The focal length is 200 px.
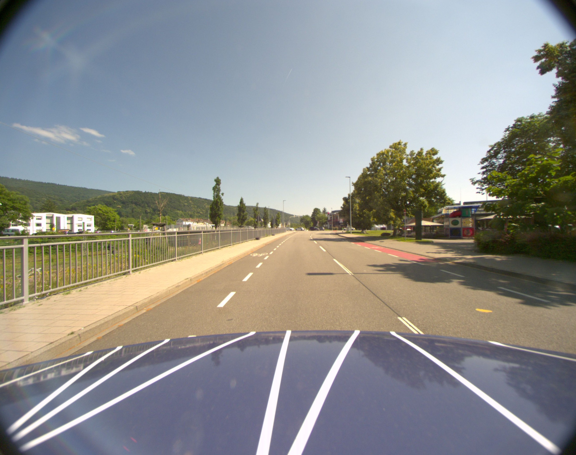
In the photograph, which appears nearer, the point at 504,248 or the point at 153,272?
the point at 153,272

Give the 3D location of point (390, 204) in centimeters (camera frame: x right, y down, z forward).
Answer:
(1077, -266, 2152)

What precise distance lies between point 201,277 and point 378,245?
587 inches

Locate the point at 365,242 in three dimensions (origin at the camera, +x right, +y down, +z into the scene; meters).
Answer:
(7.43, 1.27, 19.84)

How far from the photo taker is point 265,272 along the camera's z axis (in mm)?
7504

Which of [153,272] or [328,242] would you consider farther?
[328,242]

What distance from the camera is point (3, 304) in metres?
4.10

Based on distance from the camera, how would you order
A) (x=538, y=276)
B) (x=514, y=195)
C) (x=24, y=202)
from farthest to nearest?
(x=24, y=202) → (x=514, y=195) → (x=538, y=276)

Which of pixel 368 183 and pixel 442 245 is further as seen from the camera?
pixel 368 183

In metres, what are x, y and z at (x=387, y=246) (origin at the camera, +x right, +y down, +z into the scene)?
(7.74, 1.33, 15.95)

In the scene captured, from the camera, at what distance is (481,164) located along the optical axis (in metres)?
17.2

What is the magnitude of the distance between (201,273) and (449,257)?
11.5 meters

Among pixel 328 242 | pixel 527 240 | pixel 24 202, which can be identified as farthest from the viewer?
pixel 24 202

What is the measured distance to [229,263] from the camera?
9273mm

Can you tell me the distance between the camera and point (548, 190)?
994 centimetres

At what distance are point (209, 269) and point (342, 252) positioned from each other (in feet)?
26.0

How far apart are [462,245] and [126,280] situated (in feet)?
71.9

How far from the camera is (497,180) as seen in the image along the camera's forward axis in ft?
34.6

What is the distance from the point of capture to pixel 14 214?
5595 centimetres

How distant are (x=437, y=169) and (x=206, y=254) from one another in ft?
81.0

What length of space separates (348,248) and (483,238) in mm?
7188

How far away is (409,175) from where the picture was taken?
69.1 ft

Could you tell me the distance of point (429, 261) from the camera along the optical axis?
31.4 ft
